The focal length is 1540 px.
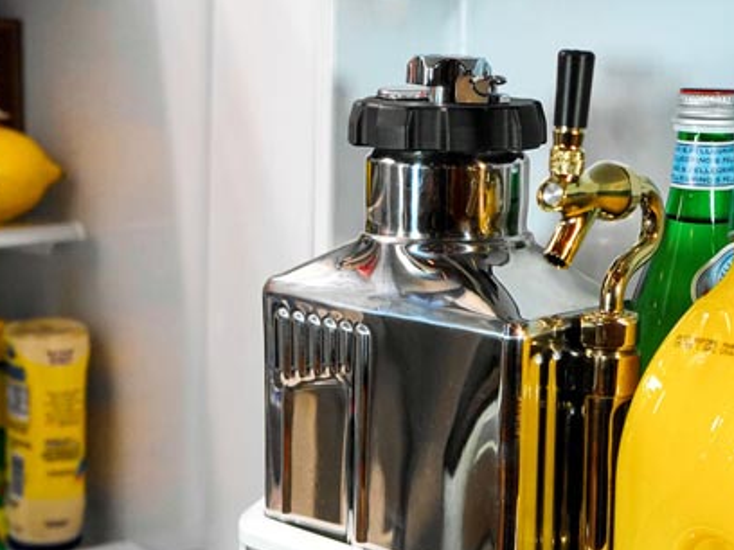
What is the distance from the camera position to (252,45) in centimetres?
130

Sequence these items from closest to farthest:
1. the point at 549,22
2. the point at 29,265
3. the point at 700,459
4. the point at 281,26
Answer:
1. the point at 700,459
2. the point at 549,22
3. the point at 281,26
4. the point at 29,265

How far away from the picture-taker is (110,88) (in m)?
1.46

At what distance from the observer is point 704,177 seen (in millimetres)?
858

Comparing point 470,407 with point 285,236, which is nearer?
point 470,407

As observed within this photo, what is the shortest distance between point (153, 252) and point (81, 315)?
146 mm

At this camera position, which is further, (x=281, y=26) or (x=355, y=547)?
(x=281, y=26)

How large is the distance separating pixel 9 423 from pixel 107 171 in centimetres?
26

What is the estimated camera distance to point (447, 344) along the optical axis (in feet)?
2.70

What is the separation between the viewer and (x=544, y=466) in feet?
2.74

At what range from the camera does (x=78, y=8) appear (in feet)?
4.91

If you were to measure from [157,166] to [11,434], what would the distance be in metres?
0.29

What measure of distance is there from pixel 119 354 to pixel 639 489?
2.59 feet

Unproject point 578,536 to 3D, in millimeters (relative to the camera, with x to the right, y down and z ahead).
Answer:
(119, 147, 857)

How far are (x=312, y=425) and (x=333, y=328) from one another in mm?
62

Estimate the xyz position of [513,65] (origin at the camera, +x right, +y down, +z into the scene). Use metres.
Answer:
(0.10, -0.15, 1.09)

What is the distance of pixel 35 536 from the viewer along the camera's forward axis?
146cm

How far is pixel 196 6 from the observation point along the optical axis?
1.34m

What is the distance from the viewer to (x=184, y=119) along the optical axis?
137cm

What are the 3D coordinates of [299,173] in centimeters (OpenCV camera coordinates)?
(-6, -8, 127)

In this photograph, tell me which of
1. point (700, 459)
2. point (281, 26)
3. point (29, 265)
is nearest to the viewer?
point (700, 459)

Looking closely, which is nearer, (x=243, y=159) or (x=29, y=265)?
(x=243, y=159)

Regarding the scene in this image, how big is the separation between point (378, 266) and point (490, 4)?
31 centimetres
